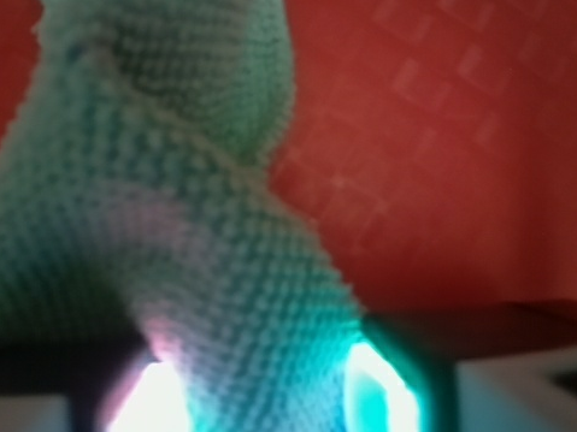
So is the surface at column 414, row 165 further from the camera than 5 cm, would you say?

yes

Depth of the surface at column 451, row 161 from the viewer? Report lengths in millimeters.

85 mm

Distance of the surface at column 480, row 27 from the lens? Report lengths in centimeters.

8.4 cm

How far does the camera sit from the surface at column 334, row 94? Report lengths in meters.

0.081 m

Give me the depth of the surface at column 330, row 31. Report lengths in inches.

3.2 in

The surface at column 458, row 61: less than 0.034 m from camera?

no

